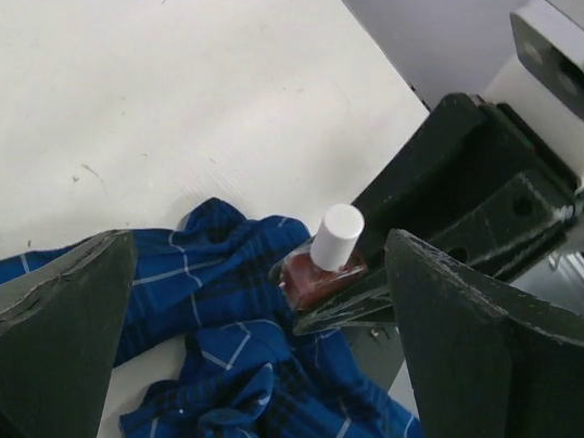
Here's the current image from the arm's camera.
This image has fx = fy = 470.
<question>Which way, and how far, should the hand shift sideways to be centered on the white cap located at (x=342, y=223)?</question>
<answer>right by 32 millimetres</answer>
<question>The white cap located at (x=342, y=223): how far in front of the fingers, along the direction the hand points?</question>
<answer>23 millimetres</answer>
